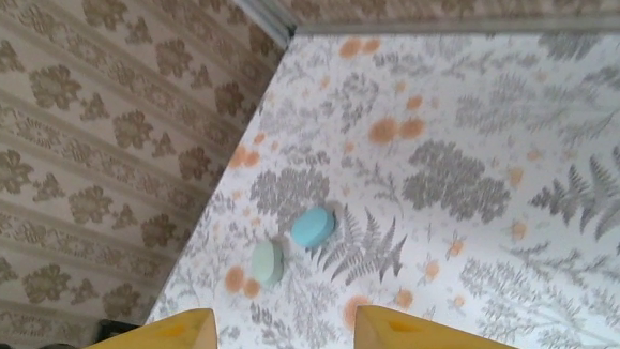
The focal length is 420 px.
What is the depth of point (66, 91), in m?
0.623
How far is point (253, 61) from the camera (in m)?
0.829
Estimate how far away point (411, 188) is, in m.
0.504
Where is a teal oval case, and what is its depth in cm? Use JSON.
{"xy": [314, 226], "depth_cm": 54.3}
